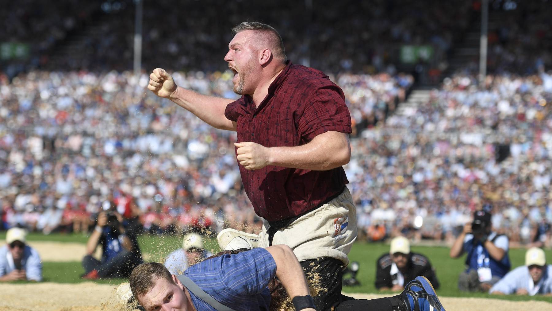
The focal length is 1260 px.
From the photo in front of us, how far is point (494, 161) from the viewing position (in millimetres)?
38094

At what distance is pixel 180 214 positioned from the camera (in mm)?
34375

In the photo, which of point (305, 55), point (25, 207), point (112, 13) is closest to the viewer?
point (25, 207)

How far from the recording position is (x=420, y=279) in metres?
9.06

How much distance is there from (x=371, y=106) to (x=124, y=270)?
29.3 meters

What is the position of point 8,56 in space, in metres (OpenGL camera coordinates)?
(-13.11, 4.84, -61.84)

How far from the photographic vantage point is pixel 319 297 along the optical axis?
8.08 metres

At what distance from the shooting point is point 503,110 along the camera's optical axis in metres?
41.4

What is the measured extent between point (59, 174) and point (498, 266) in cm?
2674

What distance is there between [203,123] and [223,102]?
37501mm

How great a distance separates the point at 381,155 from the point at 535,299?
989 inches

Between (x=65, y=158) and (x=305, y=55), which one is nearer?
(x=65, y=158)

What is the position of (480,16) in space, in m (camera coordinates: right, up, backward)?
(9.15, 6.22, -56.50)

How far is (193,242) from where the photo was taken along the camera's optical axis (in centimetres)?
1525

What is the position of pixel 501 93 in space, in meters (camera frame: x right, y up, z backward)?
(7.72, 2.11, -43.12)

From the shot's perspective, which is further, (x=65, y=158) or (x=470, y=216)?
(x=65, y=158)

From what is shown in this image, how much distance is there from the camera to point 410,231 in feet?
112

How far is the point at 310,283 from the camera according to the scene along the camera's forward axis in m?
8.09

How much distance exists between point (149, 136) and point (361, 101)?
803cm

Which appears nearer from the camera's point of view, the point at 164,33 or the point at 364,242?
the point at 364,242

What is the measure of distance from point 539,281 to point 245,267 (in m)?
10.9

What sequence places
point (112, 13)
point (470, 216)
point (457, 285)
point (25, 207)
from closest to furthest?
1. point (457, 285)
2. point (470, 216)
3. point (25, 207)
4. point (112, 13)

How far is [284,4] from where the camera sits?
61219 mm
